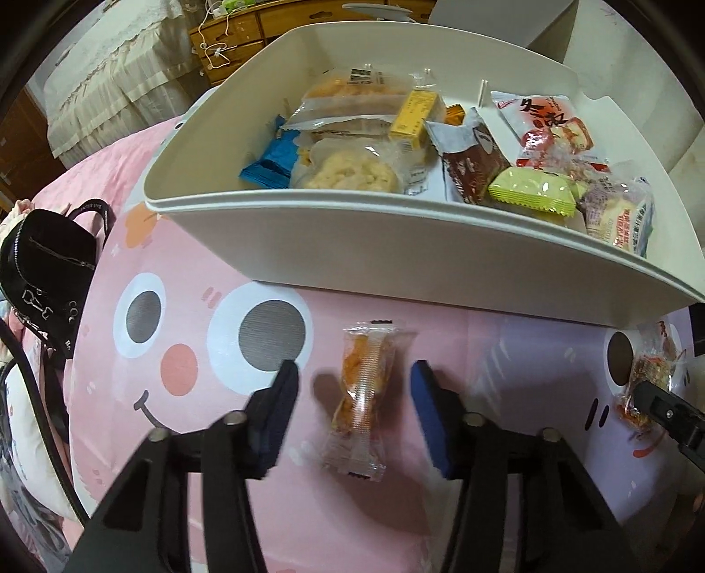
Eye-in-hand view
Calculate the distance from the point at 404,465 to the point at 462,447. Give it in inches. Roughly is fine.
2 inches

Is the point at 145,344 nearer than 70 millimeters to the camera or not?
no

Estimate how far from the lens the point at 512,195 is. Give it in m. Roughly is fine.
0.11 meters

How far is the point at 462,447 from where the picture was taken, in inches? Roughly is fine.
3 inches

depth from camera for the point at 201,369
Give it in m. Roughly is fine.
0.13 meters

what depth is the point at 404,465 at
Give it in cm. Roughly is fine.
11 centimeters

